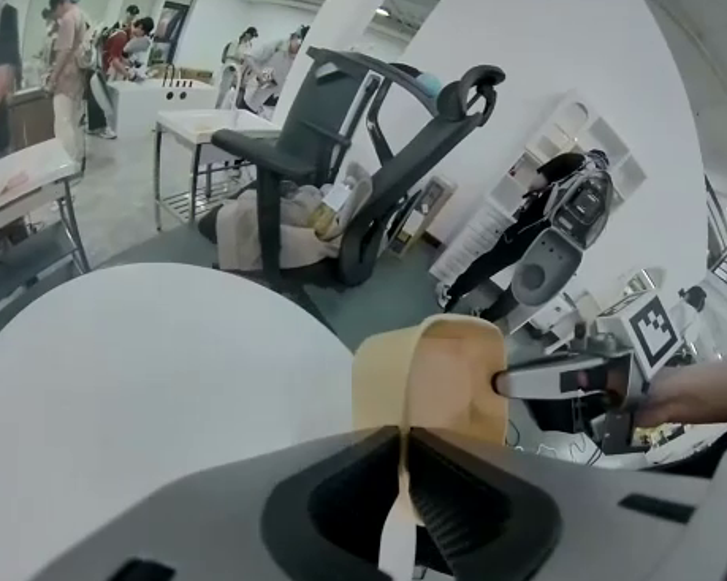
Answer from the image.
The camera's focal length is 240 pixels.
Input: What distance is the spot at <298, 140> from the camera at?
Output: roughly 1.016 meters
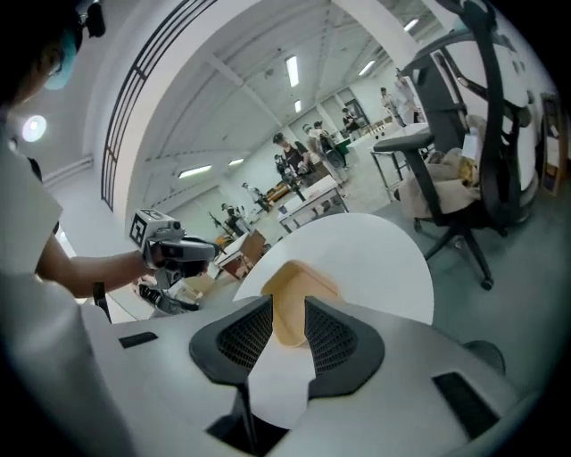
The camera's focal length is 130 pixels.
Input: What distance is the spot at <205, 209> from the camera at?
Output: roughly 4.501 meters
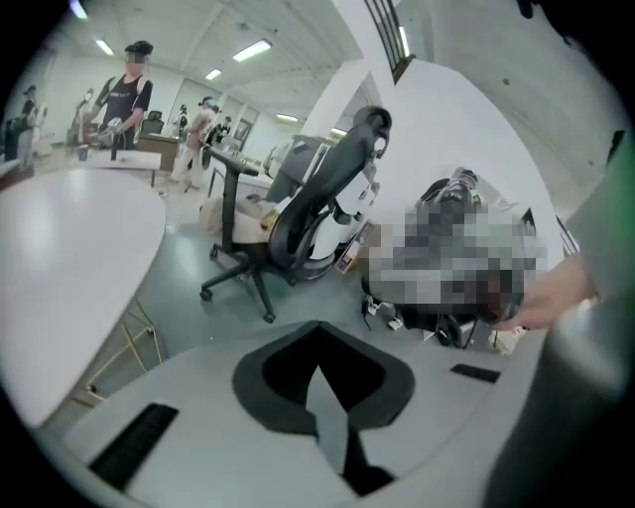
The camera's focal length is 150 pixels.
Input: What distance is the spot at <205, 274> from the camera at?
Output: roughly 0.843 meters
